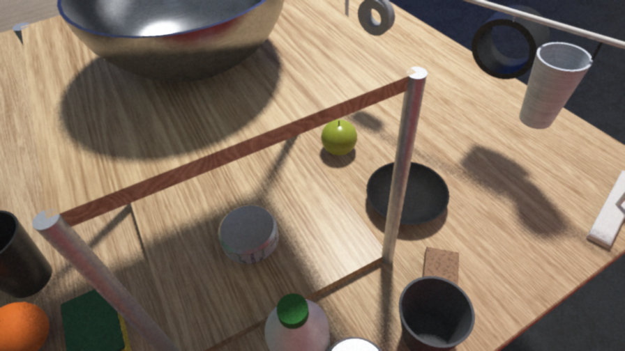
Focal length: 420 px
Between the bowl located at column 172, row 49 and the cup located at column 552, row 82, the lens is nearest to the bowl.
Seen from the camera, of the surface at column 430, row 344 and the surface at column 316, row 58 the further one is the surface at column 430, row 344.
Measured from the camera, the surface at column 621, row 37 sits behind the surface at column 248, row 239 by 149.1 cm.
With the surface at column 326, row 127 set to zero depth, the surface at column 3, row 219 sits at -15.1 cm.
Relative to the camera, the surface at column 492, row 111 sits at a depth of 80.8 cm.
